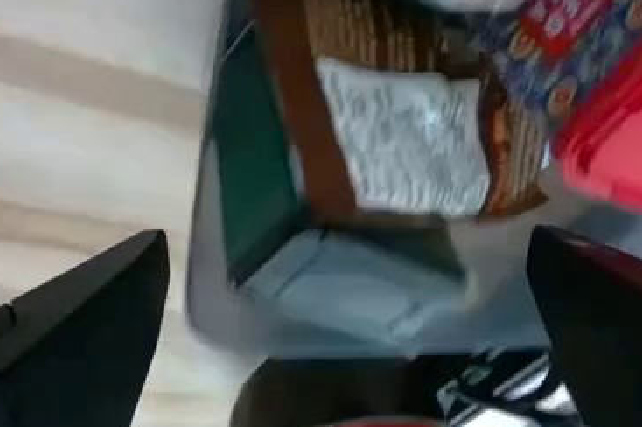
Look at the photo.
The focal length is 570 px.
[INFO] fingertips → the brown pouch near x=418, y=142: 2.1 inches
